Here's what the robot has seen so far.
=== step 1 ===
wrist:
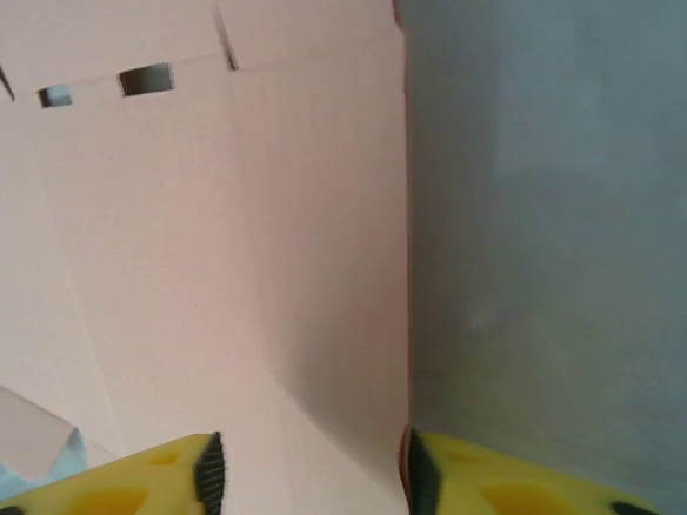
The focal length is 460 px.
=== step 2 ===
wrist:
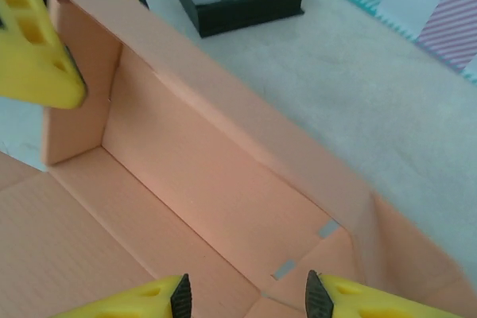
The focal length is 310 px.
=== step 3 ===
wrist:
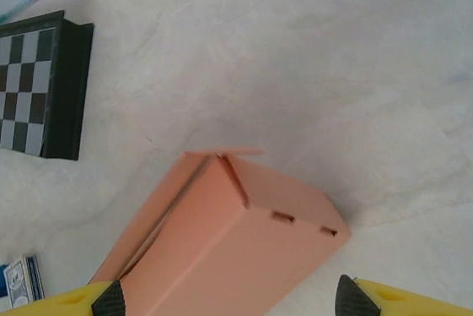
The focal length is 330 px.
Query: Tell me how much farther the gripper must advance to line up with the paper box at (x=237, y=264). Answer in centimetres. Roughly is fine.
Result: 7
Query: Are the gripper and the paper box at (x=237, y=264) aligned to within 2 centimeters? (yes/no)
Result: no
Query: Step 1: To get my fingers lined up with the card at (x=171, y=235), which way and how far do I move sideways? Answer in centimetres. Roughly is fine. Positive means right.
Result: -4
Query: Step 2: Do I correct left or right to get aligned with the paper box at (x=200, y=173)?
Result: left
